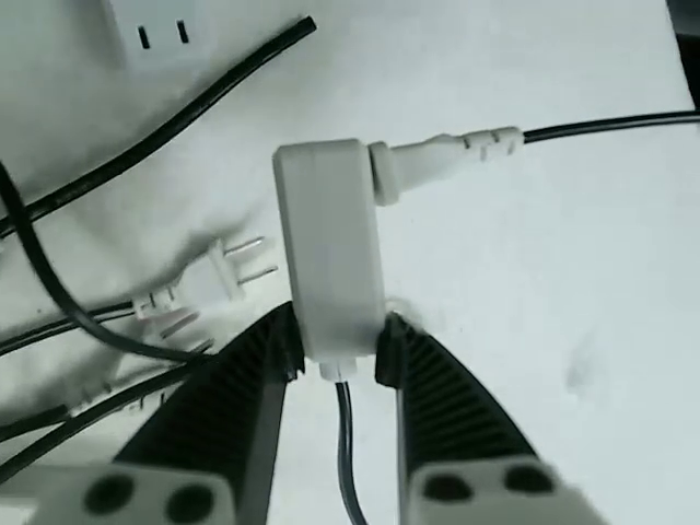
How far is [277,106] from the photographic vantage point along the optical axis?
0.199m

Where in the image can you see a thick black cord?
(165, 130)

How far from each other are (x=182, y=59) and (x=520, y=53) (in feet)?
0.502

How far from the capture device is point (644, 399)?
300mm

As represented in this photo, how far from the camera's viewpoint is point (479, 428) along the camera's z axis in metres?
0.091

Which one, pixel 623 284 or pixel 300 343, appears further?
pixel 623 284

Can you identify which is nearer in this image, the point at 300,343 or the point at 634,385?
the point at 300,343

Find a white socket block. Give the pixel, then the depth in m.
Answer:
(328, 241), 0.119 m

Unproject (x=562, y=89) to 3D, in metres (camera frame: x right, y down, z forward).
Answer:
(0.107, -0.082, 0.244)

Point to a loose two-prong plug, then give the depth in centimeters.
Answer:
(213, 278), 19.0 centimeters

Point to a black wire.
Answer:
[347, 458]

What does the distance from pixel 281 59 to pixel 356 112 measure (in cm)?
3.7

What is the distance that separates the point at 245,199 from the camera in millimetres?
200

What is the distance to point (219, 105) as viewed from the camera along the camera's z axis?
0.192 metres

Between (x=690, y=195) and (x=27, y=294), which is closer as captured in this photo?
(x=27, y=294)

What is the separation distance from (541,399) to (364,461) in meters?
0.106

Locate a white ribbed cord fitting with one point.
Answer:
[438,158]

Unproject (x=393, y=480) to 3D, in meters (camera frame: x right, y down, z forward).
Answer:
(0.025, 0.112, 0.248)

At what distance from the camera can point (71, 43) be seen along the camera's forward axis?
0.556 ft

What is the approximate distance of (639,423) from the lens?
0.991 feet

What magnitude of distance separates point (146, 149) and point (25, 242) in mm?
50

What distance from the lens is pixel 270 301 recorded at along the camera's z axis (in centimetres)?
21.0
